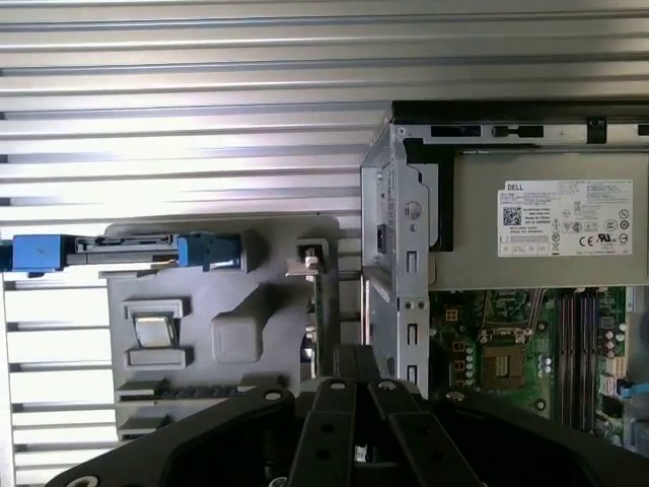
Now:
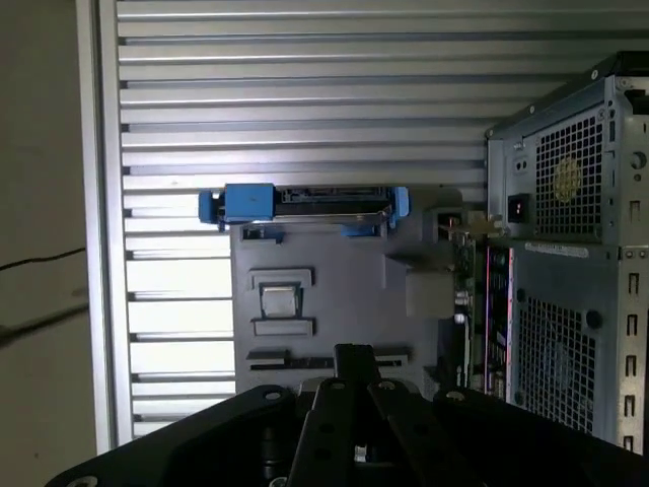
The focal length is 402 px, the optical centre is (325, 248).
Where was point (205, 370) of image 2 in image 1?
[87, 398]
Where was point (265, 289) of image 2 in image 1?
[138, 320]
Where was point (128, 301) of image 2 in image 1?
[7, 332]
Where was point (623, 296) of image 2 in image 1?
[402, 347]
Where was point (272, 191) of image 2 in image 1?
[60, 242]
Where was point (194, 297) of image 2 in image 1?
[74, 326]
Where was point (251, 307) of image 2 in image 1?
[128, 337]
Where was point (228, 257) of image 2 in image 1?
[105, 286]
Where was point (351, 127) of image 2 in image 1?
[225, 156]
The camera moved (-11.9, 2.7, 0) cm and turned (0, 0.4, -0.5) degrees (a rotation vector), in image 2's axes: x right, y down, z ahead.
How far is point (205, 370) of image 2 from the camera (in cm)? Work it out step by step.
Same point in image 1: (87, 398)
Lens distortion: small
Corrected for the turn = (87, 398) rotated by (0, -0.4, 0.5) degrees = (82, 397)
Parallax in x = 82 − 205 = -123 px
Pixels from centre = 82 − 325 = -243 px
Depth = (focal length × move right − pixels from centre × move ahead) ÷ parallax = (402 × (-11.9) − (-243) × 0) ÷ (-123) = (-4783.8 − 0) ÷ (-123) = -4783.8 ÷ (-123) = 38.9 cm
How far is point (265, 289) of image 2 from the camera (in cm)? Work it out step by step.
Same point in image 1: (138, 320)
Lens distortion: small
Corrected for the turn = (138, 320) rotated by (0, -0.4, 0.5) degrees = (134, 319)
Parallax in x = 134 − 265 = -131 px
Pixels from centre = 134 − 325 = -191 px
Depth = (focal length × move right − pixels from centre × move ahead) ÷ parallax = (402 × (-11.9) − (-191) × 0) ÷ (-131) = (-4783.8 − 0) ÷ (-131) = -4783.8 ÷ (-131) = 36.5 cm
